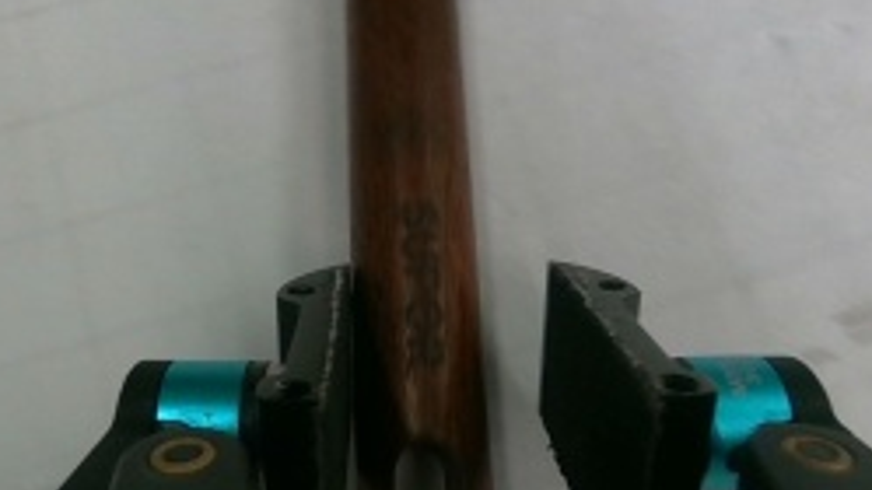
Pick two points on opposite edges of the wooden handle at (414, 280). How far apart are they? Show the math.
Real span ~ 1.4 cm
Edges: (359, 283), (475, 278)
Span in the image = sqrt((475 - 359)**2 + (283 - 278)**2) = 116 px
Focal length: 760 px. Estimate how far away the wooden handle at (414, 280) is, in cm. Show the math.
Distance from the camera = focal length * real span / span in the image = 760 * 1.4 / 116 = 9.2 cm
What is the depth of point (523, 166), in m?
0.12
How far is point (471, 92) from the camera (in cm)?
12.4
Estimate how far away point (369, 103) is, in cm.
10.1
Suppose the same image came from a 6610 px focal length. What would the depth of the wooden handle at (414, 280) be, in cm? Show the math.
Distance from the camera = focal length * real span / span in the image = 6610 * 1.4 / 116 = 79.8 cm
